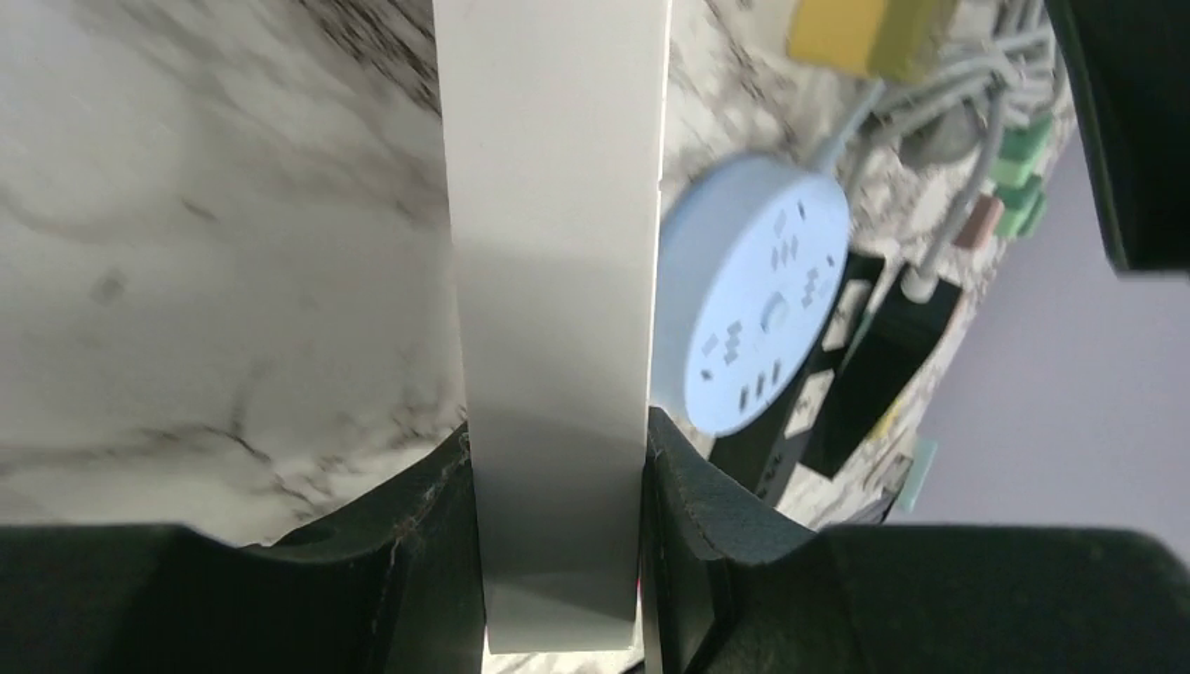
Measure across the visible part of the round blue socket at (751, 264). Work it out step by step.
Real size: about 11.2 cm
Endpoints: (735, 431), (762, 155)
Apparent size = sqrt((762 - 735)^2 + (431 - 155)^2) = 277 px
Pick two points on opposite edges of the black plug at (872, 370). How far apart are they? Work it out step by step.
Real size: about 3.1 cm
Endpoints: (850, 355), (903, 390)
Apparent size = sqrt((903 - 850)^2 + (390 - 355)^2) = 64 px
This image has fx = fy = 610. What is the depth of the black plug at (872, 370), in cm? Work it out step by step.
Distance from the camera = focal length * real size / apparent size = 610 * 3.1 / 64 = 29.5 cm
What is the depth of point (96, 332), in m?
0.11
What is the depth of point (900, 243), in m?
0.40
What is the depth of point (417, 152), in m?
0.14
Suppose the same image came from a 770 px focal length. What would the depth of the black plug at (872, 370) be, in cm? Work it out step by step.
Distance from the camera = focal length * real size / apparent size = 770 * 3.1 / 64 = 37.3 cm
